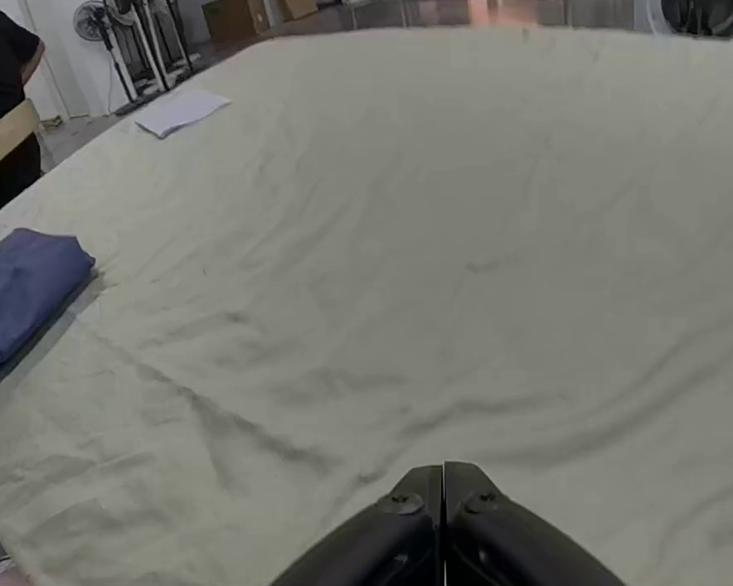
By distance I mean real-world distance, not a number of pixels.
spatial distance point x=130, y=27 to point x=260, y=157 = 423.0 cm
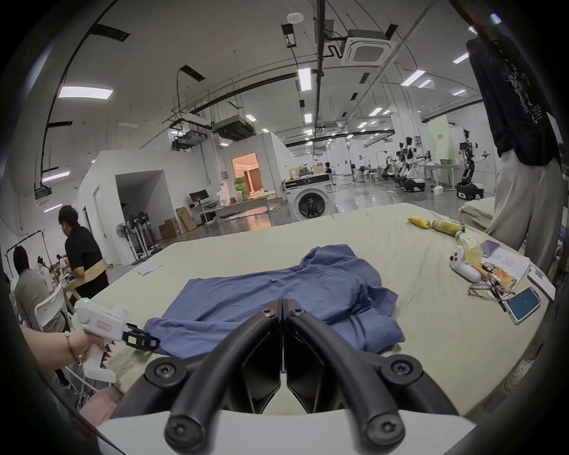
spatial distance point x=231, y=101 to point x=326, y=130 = 485.4 cm
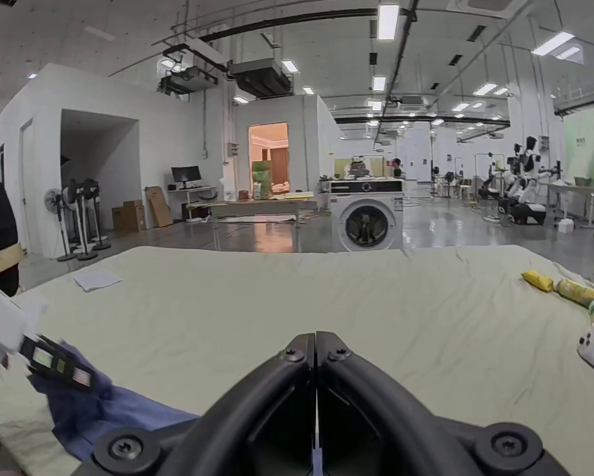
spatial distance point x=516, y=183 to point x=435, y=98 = 454.3 cm
